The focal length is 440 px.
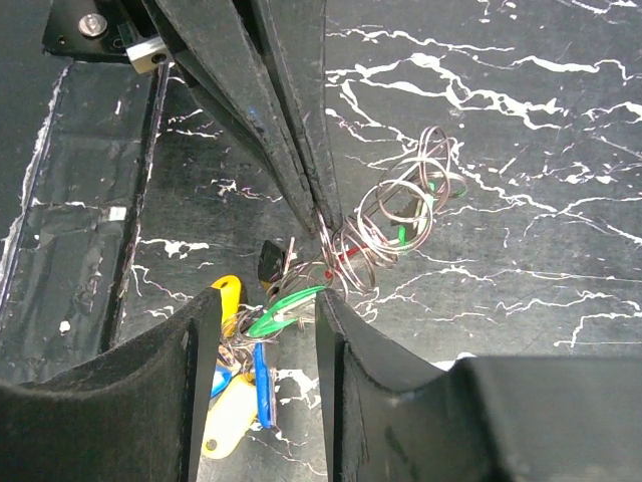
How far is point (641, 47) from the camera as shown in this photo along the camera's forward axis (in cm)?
34.8

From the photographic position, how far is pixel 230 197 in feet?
0.904

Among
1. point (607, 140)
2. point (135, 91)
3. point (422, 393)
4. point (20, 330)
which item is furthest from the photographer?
point (607, 140)

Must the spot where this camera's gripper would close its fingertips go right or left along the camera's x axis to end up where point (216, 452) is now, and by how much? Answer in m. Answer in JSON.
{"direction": "left", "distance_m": 0.036}

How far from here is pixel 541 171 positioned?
30.4 centimetres

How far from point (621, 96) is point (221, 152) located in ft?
0.956

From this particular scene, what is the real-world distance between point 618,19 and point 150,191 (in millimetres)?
377

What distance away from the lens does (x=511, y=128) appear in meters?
0.313

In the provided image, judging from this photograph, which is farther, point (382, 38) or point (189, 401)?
point (382, 38)

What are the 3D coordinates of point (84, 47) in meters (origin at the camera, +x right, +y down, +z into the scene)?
(-0.166, -0.136, 0.294)

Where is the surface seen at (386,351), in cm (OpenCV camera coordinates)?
(1.3, 2.2, 8.8)

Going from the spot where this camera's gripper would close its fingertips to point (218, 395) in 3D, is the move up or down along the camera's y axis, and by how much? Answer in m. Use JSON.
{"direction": "down", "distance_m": 0.066}

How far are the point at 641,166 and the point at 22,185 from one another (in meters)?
0.413

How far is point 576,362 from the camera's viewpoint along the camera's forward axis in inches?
1.40

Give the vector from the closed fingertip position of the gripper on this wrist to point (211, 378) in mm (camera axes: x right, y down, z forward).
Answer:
(-13, 21, -22)

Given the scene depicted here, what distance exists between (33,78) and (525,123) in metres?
0.345

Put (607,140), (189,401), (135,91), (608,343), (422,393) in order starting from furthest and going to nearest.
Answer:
1. (607,140)
2. (135,91)
3. (608,343)
4. (189,401)
5. (422,393)

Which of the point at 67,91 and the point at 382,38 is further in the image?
the point at 382,38

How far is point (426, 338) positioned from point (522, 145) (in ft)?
0.502

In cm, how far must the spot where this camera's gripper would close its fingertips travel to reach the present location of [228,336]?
10.1

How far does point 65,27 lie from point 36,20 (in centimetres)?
2.7

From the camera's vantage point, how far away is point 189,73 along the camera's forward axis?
6.11 inches

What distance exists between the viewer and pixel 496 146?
1.007ft

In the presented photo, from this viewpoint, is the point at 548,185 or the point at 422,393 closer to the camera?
the point at 422,393

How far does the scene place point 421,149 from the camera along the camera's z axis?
0.297 metres

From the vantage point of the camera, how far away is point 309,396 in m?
0.242

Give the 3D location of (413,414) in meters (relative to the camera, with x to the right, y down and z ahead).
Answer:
(0.010, 0.019, 0.047)
